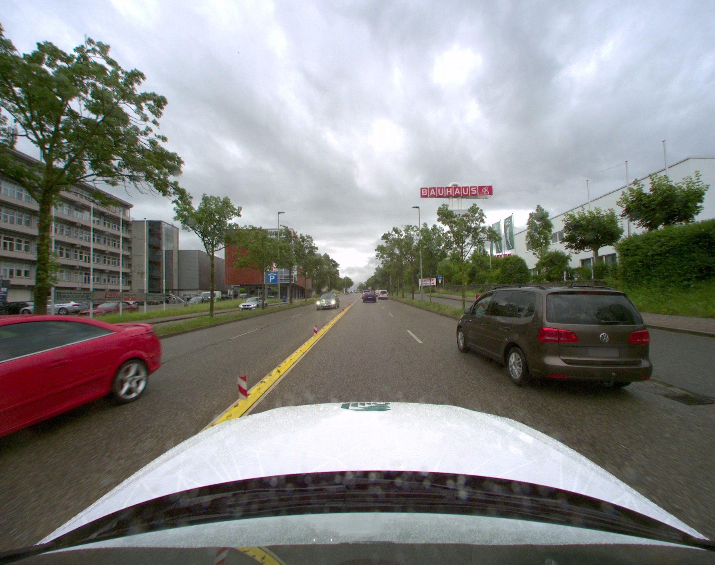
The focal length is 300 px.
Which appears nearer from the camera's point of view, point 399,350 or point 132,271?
point 399,350

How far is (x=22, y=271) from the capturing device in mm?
50907

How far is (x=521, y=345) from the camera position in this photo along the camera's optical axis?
4611mm

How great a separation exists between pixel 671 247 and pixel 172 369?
66.4ft

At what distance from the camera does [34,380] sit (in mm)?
3234

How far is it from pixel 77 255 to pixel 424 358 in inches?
3178

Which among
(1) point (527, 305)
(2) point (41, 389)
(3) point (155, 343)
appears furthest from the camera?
(3) point (155, 343)

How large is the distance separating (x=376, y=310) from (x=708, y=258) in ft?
57.6

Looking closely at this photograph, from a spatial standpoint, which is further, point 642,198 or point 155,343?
point 642,198

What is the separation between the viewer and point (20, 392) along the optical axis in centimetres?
309

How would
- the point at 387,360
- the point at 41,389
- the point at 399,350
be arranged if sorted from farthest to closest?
the point at 399,350
the point at 387,360
the point at 41,389

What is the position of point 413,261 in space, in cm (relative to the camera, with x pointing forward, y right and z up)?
(4547, 864, 314)

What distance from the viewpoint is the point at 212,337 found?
445 inches

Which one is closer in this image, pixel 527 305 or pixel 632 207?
pixel 527 305

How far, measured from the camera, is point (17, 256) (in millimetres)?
48986

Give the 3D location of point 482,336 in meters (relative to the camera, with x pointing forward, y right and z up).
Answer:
(5.97, 2.54, -1.07)

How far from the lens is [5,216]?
159 feet

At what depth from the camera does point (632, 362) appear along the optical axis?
352 centimetres

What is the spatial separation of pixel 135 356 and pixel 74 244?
3030 inches

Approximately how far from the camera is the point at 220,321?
17.1 meters

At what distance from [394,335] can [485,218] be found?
34.3 feet

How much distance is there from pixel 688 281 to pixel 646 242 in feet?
8.83

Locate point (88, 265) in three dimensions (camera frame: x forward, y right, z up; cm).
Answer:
(6274, -5568, 335)
